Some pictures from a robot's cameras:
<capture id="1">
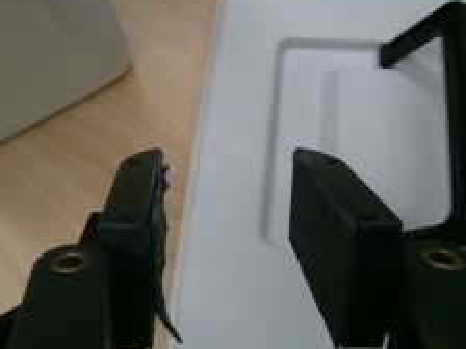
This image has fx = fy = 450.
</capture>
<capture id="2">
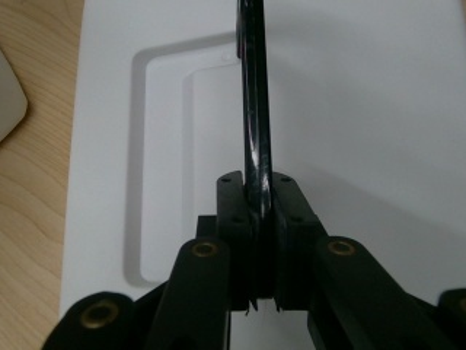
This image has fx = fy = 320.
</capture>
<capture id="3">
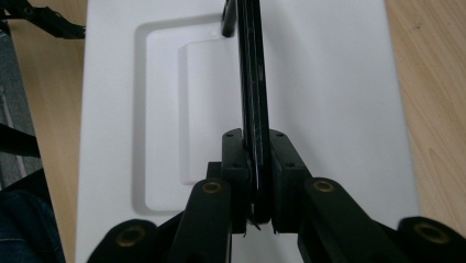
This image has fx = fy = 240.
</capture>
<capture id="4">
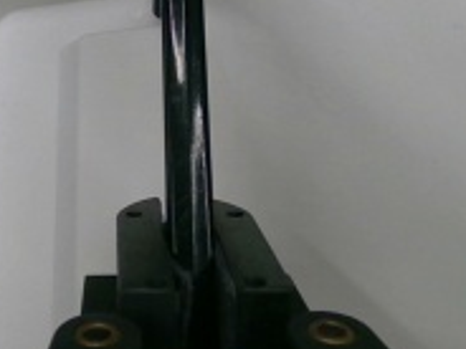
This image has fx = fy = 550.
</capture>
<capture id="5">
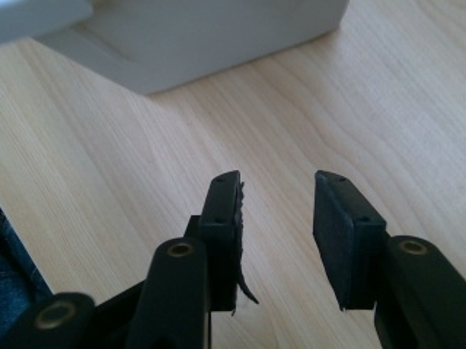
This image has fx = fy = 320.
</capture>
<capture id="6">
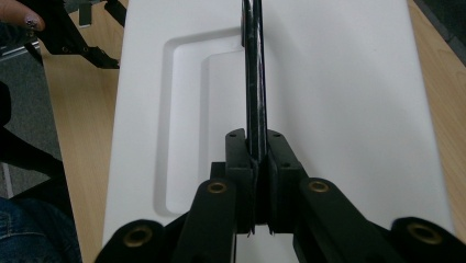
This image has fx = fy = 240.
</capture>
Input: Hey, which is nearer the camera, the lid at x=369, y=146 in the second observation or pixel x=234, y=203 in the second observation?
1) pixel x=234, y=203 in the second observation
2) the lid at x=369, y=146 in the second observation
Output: 1
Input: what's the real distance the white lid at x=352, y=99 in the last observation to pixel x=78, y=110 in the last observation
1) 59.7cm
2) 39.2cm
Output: 2
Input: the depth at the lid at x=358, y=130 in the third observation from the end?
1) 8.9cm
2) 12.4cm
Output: 2
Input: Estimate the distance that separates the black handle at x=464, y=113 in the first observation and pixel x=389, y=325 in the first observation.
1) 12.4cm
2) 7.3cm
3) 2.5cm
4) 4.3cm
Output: 1
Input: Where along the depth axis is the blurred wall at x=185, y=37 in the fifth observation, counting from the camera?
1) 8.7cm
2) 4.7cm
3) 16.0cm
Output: 3
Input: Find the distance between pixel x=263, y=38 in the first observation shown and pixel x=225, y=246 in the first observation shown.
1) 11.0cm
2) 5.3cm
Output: 1
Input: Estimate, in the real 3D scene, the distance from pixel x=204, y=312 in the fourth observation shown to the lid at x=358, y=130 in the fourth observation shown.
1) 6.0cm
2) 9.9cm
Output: 1
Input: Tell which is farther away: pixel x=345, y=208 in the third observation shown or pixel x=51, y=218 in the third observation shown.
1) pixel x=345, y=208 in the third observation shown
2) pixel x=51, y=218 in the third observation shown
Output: 2
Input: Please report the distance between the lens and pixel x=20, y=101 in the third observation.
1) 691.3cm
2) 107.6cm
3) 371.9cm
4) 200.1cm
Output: 2
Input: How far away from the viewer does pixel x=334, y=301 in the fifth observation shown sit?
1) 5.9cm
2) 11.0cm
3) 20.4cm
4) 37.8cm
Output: 3
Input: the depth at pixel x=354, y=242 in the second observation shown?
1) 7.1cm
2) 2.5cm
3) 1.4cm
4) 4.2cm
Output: 1
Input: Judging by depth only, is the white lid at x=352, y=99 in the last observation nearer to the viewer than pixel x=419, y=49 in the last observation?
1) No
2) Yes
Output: 2
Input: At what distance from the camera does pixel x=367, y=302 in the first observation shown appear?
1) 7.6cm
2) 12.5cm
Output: 1
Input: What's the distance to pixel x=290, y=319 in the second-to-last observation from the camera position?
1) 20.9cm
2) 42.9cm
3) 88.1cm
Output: 1
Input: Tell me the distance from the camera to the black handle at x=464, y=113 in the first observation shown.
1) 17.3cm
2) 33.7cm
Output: 1
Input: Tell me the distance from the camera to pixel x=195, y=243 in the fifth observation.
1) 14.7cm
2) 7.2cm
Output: 2
